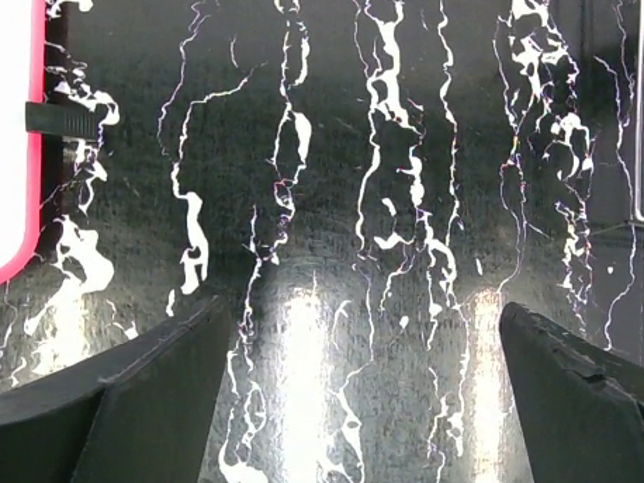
**Is it more than 200 mm from the camera to the point at (370, 2)? Write 1 for yes and 0 for no.**
1

**Along the viewing direction, how far away is the point at (633, 337)? Use millimetres.**
Measured from the camera, the point at (633, 337) is 360 mm away.

**From where this photo was taken, how far away is the point at (28, 395)? Use millimetres.**
Measured from the camera, the point at (28, 395) is 86 mm away.

**Distance from camera to the point at (549, 263): does it exceed 600 mm? Write 1 for yes and 0 for no.**
0

